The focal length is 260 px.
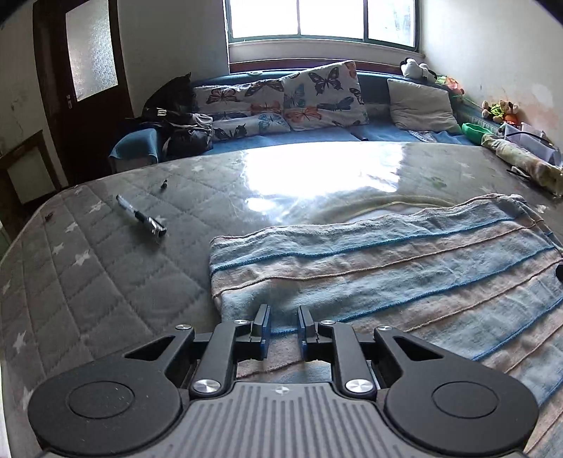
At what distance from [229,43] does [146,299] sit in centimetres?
260.3

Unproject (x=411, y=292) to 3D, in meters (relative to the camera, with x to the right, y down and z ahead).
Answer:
(0.100, 0.036, 0.186)

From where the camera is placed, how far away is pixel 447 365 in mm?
61

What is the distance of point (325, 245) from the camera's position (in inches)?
9.12

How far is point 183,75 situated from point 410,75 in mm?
1775

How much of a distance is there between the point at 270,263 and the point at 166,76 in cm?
195.1

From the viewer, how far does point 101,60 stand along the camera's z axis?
4.762ft

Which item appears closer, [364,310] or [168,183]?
[364,310]

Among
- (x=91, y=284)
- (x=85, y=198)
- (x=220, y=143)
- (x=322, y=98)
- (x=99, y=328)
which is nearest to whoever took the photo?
(x=99, y=328)

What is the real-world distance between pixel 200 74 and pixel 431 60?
92.32 inches

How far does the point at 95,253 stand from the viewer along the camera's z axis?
23.8cm

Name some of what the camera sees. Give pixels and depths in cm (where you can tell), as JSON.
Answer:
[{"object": "pen", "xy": [140, 216], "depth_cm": 26.6}, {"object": "window", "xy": [320, 17]}, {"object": "grey quilted cover", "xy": [116, 282], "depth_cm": 20.6}, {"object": "blue sofa", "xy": [316, 135], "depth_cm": 142.0}, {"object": "towel", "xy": [387, 271], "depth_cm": 20.5}, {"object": "grey pillow", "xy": [420, 105], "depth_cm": 159.1}]

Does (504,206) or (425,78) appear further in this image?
(425,78)

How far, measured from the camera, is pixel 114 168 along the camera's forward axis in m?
1.034

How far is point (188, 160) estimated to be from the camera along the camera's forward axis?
40.2 centimetres

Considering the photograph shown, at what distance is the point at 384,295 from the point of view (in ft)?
0.612

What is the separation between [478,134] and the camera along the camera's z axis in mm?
1342

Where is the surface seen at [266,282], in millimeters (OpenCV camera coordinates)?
(-13, 27, 198)
